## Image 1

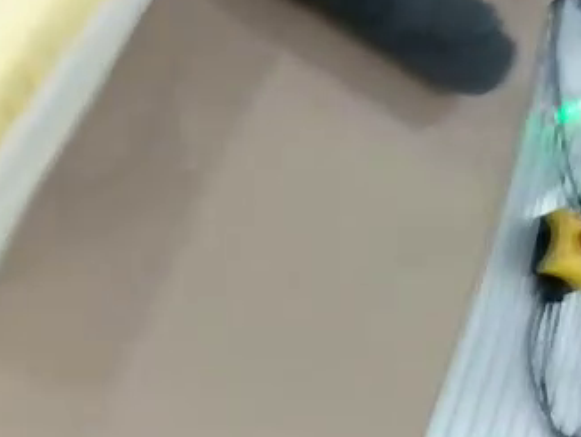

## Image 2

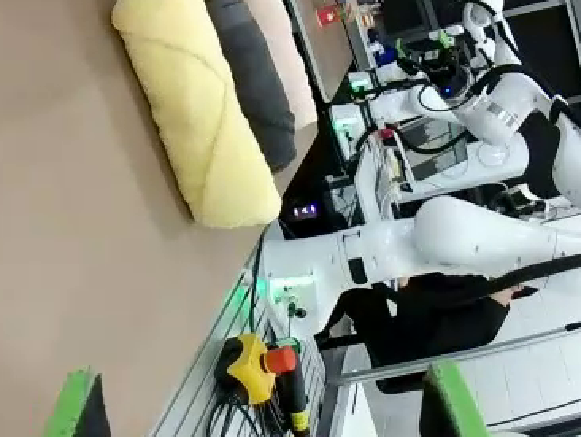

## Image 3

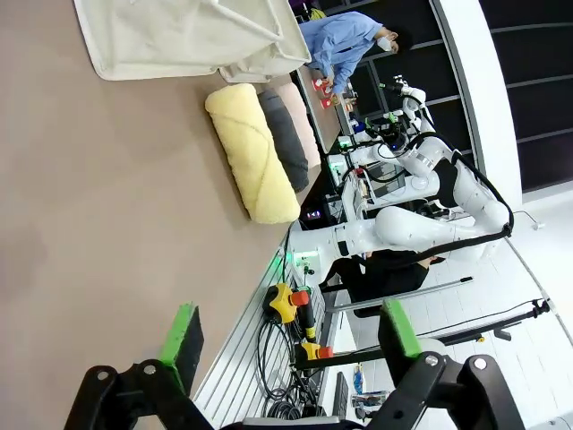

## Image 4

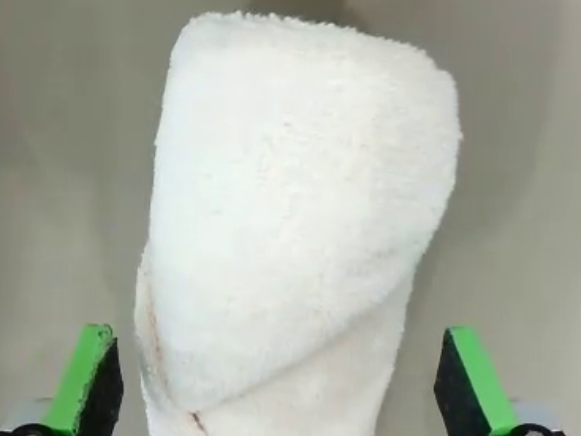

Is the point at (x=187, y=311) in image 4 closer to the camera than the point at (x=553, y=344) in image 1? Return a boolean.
true
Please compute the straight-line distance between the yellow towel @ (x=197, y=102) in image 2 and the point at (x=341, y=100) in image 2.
192.1 centimetres
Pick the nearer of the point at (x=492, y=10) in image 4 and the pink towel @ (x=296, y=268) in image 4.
the pink towel @ (x=296, y=268) in image 4
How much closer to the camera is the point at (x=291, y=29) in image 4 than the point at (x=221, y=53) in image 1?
33.5 centimetres
